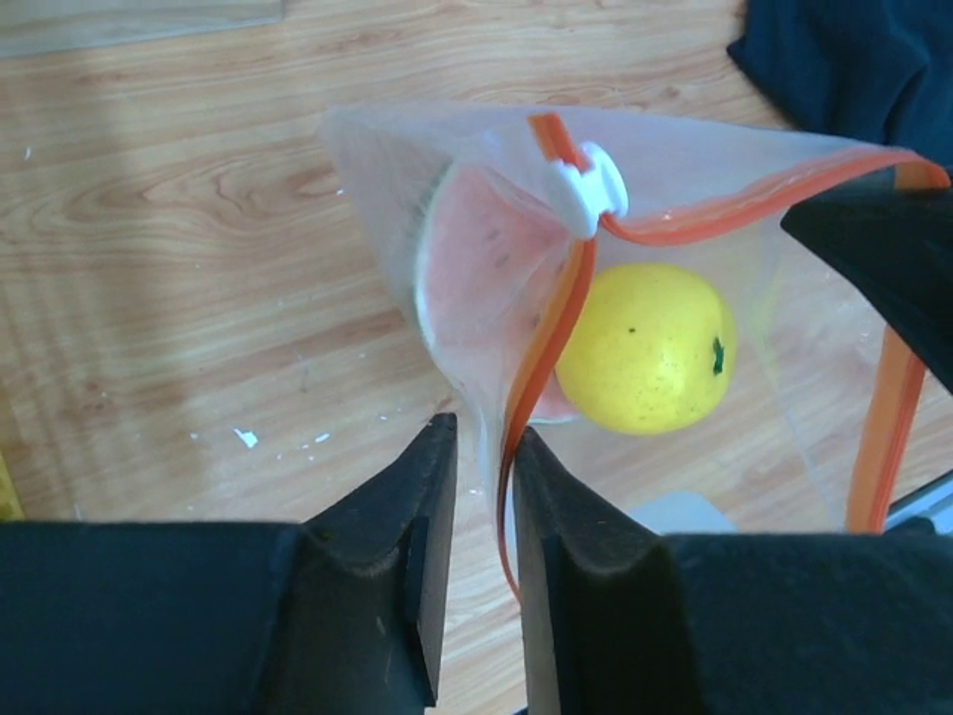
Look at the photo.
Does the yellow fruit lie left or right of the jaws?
right
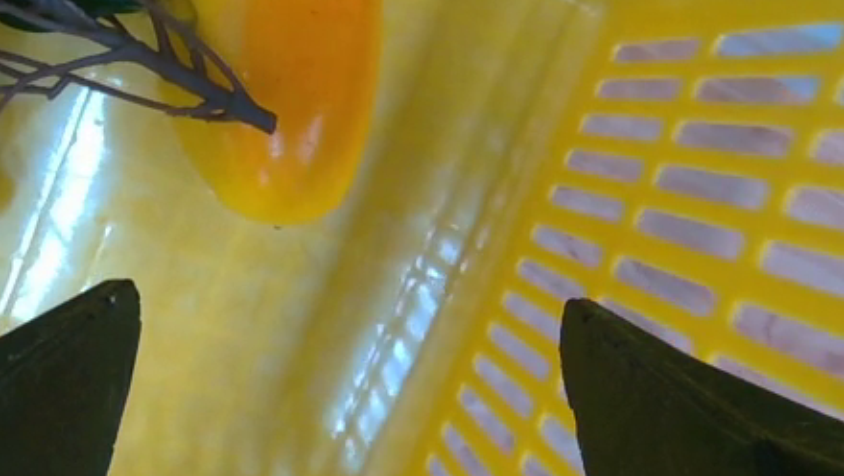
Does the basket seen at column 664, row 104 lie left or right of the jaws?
right
